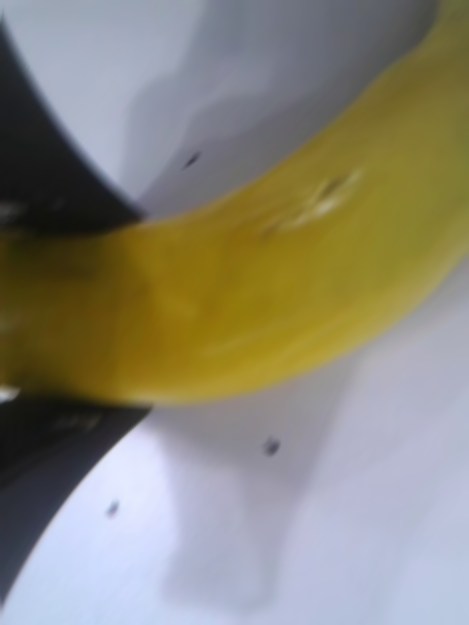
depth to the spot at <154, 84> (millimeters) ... 139
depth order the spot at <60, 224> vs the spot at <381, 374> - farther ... spot at <381, 374>
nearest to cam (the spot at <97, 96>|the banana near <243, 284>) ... banana near <243, 284>
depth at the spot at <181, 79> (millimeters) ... 137
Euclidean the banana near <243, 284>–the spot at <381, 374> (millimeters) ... 41
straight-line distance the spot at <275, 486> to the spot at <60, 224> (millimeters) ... 78
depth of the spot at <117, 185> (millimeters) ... 141
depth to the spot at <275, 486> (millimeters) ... 123
